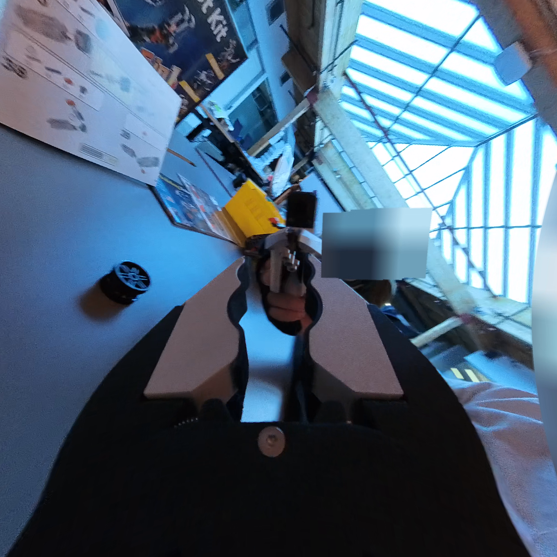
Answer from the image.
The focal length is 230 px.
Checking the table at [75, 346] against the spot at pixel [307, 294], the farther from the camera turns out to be the table at [75, 346].
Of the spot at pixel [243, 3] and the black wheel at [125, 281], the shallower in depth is the black wheel at [125, 281].
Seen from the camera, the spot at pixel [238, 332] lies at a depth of 0.08 metres.
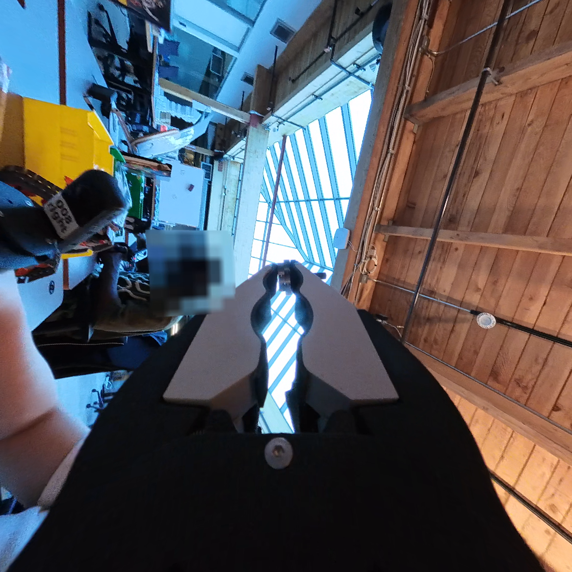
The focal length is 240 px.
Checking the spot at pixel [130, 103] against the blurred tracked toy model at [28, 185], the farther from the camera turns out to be the spot at pixel [130, 103].
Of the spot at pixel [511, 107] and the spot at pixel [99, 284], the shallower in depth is the spot at pixel [99, 284].
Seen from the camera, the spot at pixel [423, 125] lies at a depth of 2.72 metres.
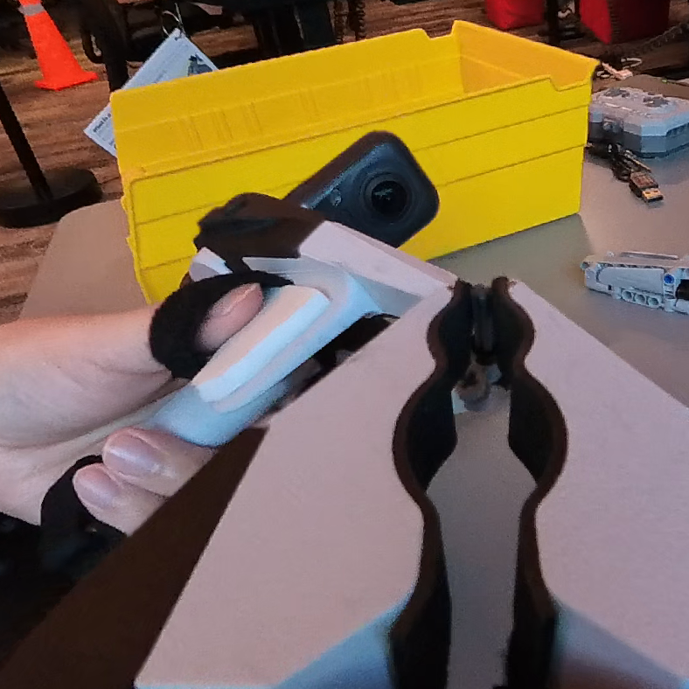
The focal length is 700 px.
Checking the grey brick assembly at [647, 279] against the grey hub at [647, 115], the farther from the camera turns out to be the grey hub.
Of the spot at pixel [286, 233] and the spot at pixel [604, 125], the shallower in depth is the spot at pixel [286, 233].
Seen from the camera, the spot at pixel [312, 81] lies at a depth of 0.58 metres.
